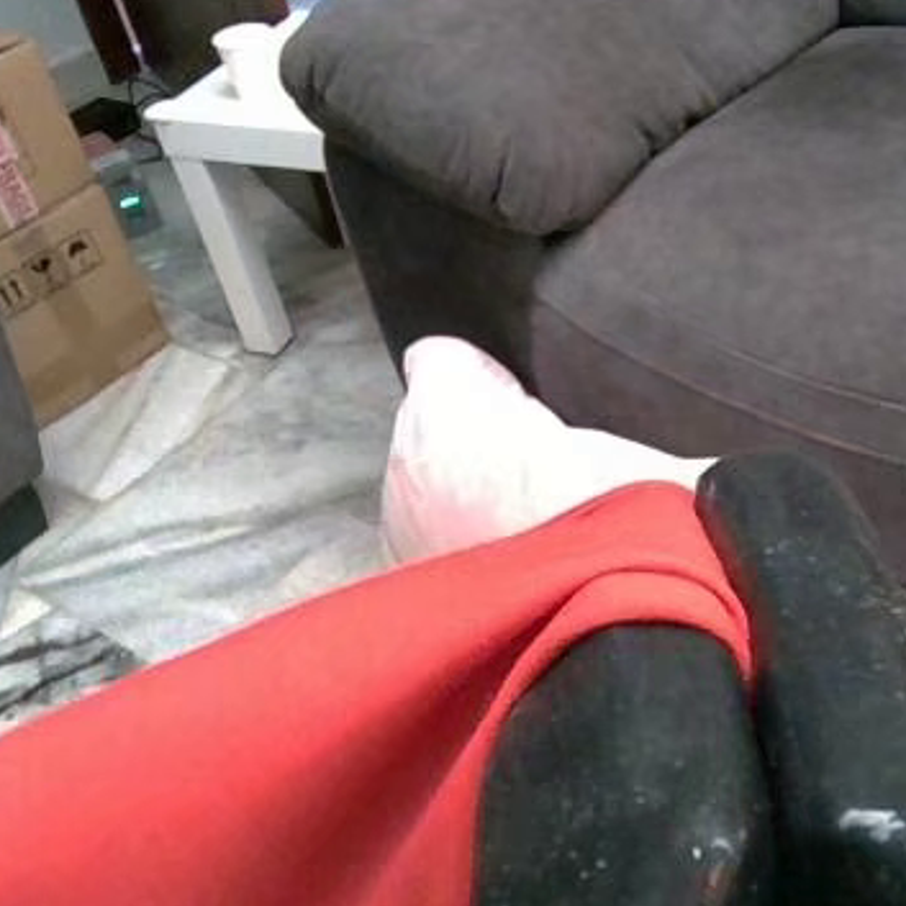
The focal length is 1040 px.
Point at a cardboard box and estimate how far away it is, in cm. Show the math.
Pixel: (70, 293)
Endpoints: (31, 225), (108, 384)
Size in the image = sqrt((108 - 31)^2 + (384 - 225)^2) = 177 px
Physical size: about 21.6 cm
Distance from the camera = focal length * physical size / size in the image = 1040 * 21.6 / 177 = 126.9 cm
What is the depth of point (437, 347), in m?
0.84
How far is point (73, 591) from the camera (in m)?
1.14
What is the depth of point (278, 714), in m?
0.08
